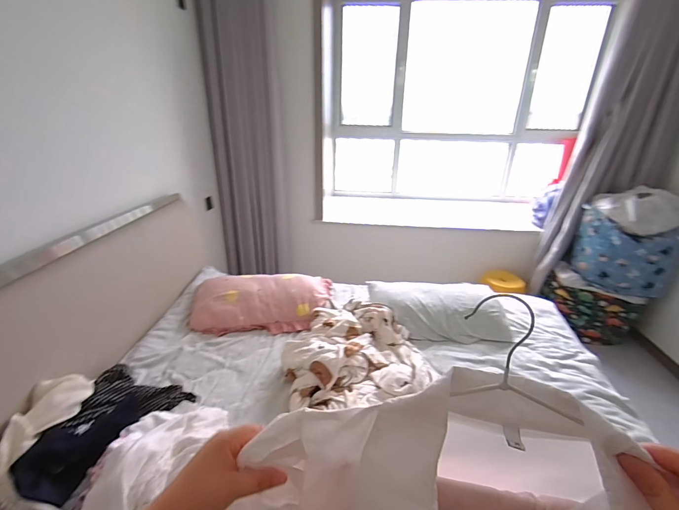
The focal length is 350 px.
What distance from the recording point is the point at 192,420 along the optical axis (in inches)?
42.73

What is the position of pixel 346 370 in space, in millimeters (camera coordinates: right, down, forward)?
(25, 433, 1300)

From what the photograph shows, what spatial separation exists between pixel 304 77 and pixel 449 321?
6.091 feet

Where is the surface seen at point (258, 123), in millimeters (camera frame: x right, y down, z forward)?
(-561, -911, 2407)

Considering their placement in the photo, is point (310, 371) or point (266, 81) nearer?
point (310, 371)

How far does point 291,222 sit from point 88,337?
168.7cm

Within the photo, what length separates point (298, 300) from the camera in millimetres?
1719

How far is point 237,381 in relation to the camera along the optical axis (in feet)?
4.48

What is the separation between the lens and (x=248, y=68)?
7.486 ft

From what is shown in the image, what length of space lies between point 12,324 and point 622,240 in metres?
3.03

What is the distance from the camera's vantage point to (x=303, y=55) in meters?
2.31

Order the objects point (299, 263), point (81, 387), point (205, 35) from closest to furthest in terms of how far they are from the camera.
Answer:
1. point (81, 387)
2. point (205, 35)
3. point (299, 263)

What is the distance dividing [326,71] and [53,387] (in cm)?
243.8

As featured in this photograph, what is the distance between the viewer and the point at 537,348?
1.59 m

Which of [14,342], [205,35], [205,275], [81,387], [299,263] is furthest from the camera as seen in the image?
[299,263]

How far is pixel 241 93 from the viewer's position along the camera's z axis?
91.71 inches

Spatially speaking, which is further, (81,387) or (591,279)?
(591,279)

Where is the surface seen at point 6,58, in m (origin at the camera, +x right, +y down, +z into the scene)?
(-0.934, -0.552, 0.971)

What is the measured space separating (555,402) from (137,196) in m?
2.02

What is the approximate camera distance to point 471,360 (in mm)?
1467

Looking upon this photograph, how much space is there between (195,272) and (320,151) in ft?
4.20

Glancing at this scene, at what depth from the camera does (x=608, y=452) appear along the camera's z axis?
263 mm

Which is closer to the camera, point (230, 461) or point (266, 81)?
point (230, 461)
